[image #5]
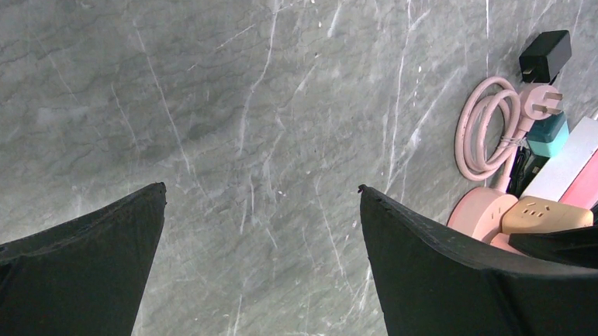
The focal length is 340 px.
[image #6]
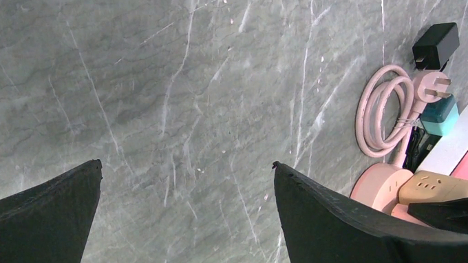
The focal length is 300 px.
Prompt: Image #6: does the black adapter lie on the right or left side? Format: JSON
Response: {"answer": "right"}

